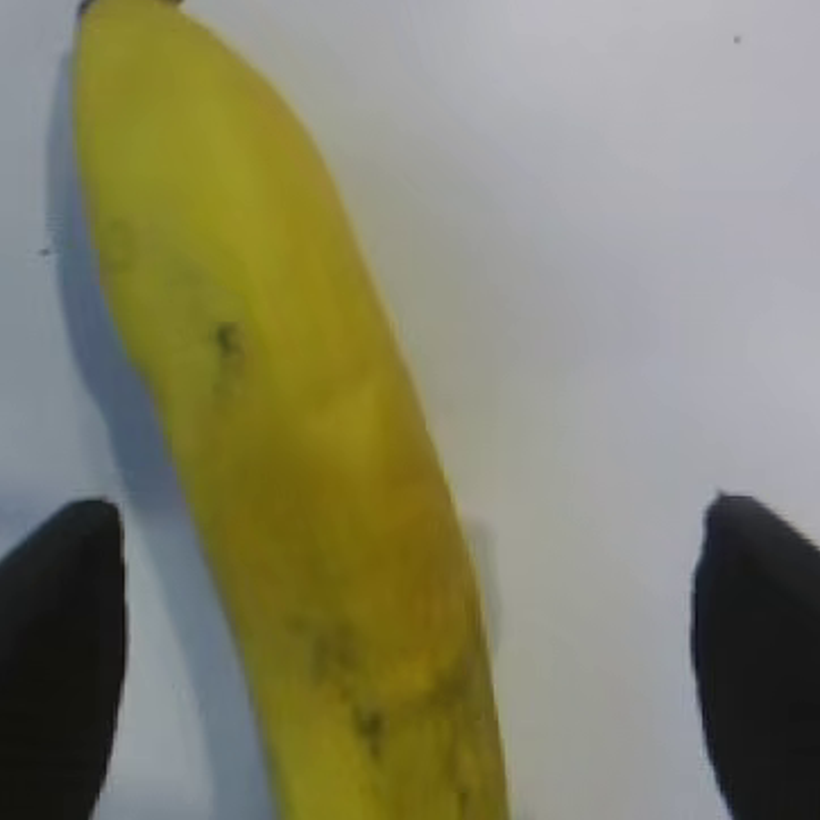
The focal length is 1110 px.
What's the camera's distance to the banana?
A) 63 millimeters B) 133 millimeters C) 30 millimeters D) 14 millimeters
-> B
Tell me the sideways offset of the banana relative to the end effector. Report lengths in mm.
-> Left: 15 millimeters.
